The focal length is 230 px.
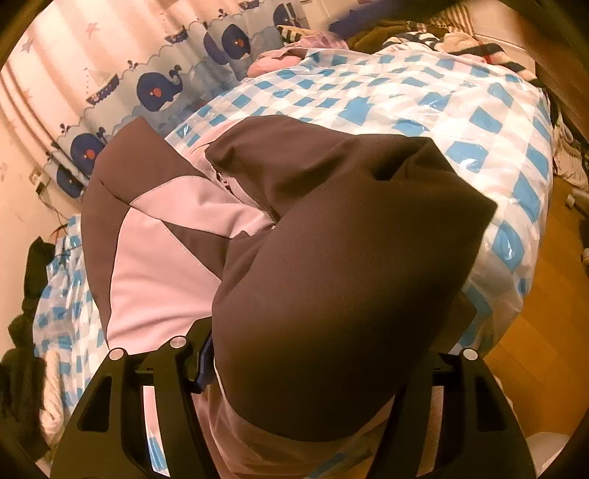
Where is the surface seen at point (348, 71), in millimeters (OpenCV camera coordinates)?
(201, -609, 638)

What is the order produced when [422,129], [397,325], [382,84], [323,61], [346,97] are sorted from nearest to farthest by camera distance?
[397,325] → [422,129] → [382,84] → [346,97] → [323,61]

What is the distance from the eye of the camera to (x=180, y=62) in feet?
2.392

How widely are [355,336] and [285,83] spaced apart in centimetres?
88.4

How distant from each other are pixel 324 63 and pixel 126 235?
96.4 centimetres

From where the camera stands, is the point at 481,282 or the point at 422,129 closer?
the point at 481,282

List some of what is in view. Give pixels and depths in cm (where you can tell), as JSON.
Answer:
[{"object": "blue-and-white checked plastic cover", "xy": [405, 96], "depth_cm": 35.6}, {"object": "whale-print curtain", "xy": [158, 88], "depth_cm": 76.7}, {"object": "dark garment", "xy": [33, 265]}]

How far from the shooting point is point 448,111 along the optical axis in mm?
279

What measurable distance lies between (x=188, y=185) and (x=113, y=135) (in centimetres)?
107.9

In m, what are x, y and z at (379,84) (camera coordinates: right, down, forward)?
(0.221, -0.396, 0.447)

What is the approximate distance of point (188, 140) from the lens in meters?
0.718

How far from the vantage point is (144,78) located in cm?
68.8

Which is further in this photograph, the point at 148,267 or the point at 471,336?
the point at 471,336

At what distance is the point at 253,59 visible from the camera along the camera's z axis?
961 millimetres

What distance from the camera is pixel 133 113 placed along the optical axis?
749 millimetres

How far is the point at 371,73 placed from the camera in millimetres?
553

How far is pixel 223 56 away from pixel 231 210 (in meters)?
1.101

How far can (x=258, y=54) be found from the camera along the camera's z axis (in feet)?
3.140
